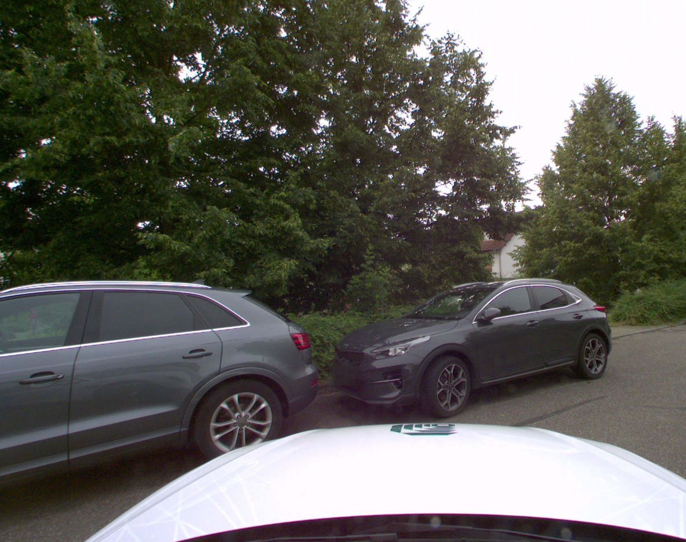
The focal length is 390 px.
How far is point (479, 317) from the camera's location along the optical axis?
15.1 ft

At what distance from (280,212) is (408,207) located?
11.6 ft

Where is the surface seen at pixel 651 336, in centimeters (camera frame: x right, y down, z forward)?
(752, 159, 840)

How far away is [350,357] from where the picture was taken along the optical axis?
4620 mm

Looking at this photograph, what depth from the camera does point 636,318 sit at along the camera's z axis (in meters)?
10.7

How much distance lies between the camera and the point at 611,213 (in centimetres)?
1429

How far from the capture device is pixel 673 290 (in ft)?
37.1

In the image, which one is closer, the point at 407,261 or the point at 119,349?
the point at 119,349

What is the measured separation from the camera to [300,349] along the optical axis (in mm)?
3880

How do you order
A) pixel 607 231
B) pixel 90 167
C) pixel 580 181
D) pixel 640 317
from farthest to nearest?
pixel 580 181 → pixel 607 231 → pixel 640 317 → pixel 90 167

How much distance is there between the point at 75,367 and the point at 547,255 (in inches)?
639

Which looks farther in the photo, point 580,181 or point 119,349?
point 580,181

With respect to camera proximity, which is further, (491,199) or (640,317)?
(640,317)

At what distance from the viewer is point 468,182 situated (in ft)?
27.4

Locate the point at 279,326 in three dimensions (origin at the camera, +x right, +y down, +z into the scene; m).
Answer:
(-0.56, 0.52, 3.92)

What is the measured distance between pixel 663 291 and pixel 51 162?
15.4 m

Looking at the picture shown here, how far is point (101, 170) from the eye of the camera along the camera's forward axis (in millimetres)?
6378

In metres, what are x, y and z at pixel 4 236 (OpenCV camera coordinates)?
(-6.74, -0.70, 9.59)

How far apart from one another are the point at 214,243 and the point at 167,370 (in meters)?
3.53

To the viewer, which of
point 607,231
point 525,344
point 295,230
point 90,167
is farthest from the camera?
point 607,231

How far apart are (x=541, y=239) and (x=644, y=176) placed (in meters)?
5.30

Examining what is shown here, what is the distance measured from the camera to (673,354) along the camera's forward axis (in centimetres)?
621

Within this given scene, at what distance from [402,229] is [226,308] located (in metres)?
6.15
